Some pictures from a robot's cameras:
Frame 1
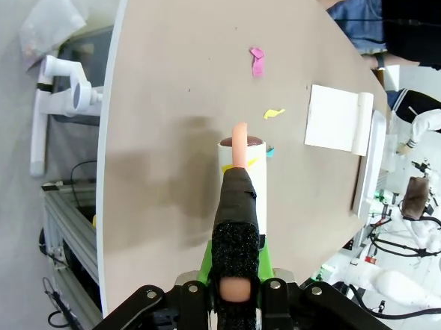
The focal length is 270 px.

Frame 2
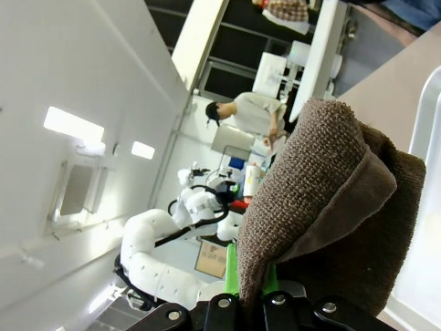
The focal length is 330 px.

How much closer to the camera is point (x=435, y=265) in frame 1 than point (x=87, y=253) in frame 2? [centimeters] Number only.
106.8

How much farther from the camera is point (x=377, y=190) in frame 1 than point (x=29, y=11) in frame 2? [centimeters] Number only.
61.6

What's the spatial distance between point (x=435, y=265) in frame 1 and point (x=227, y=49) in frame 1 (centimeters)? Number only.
399.6

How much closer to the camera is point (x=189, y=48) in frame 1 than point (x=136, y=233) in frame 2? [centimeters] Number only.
85.7

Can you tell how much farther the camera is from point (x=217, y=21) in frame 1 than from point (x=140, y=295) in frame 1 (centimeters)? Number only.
16.2

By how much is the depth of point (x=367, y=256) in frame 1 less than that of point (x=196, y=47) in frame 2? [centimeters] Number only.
331.9

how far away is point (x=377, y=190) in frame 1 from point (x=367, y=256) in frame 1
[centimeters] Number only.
65.6

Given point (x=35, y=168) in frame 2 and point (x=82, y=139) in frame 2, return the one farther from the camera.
point (x=82, y=139) in frame 2

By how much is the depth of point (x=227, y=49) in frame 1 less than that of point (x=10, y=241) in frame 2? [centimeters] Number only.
192.6

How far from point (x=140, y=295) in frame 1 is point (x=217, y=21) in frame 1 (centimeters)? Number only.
25.5

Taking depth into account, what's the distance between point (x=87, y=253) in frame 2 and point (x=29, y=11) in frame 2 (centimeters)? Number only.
285.4

